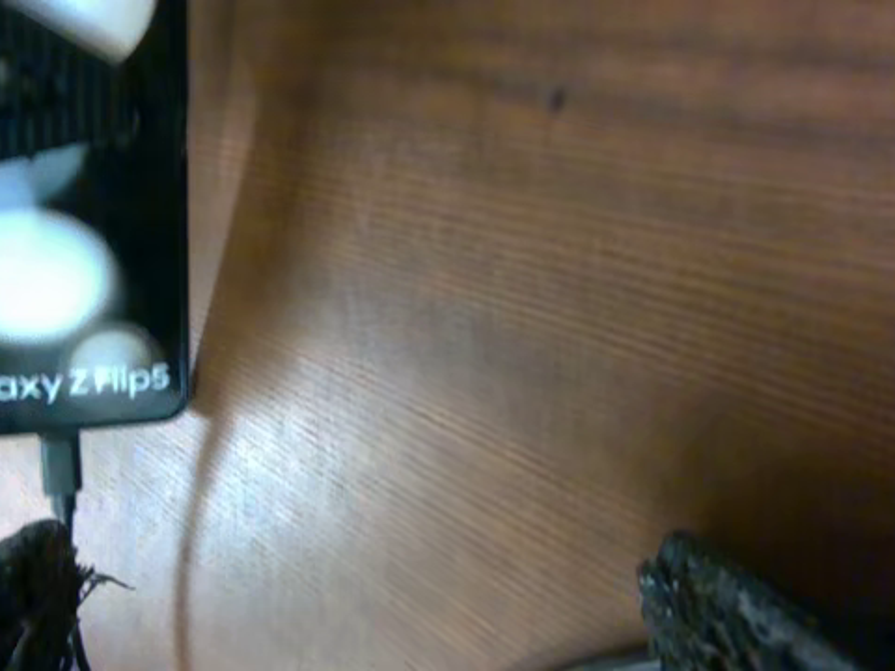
**Question:** How far in front of the tool tip does the phone sit along the approach axis, ignoring sideways offset? (in m)
**Answer:** Looks like 0.070 metres.

**Question:** how much do we translate the arm in the plane at right angles to the fingers to target the phone
(in m)
**Answer:** 0.084 metres left and 0.029 metres up in the gripper frame.

